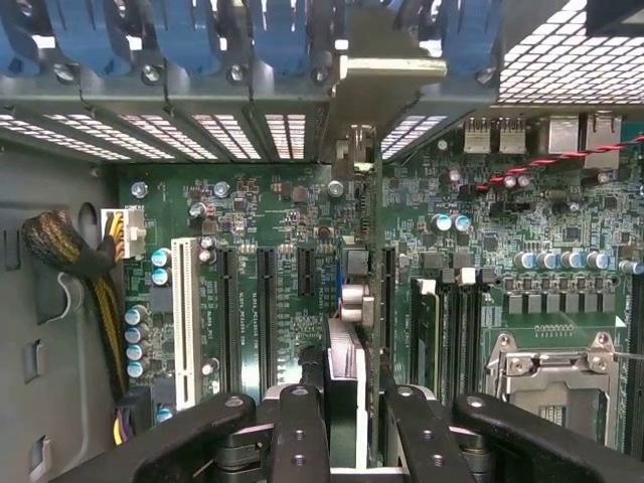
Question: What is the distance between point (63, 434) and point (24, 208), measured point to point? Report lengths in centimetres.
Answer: The distance is about 9.5 cm.

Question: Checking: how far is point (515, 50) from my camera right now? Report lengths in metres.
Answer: I'd say 0.117 m.

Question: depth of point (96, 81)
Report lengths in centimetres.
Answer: The depth is 9.3 cm.

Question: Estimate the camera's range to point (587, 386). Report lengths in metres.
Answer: Somewhere near 0.212 m.

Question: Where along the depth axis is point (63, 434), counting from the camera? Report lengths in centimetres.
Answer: The depth is 16.4 cm.

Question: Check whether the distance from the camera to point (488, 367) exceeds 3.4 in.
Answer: yes

